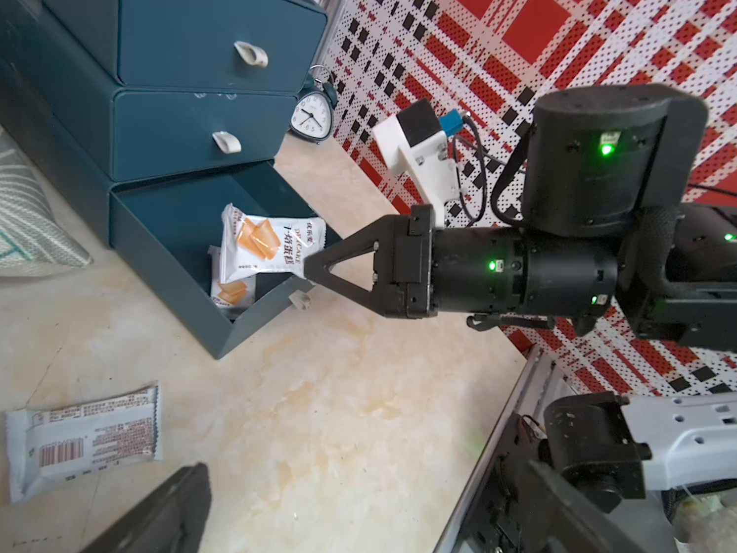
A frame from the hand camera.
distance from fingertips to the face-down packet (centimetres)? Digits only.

21.5

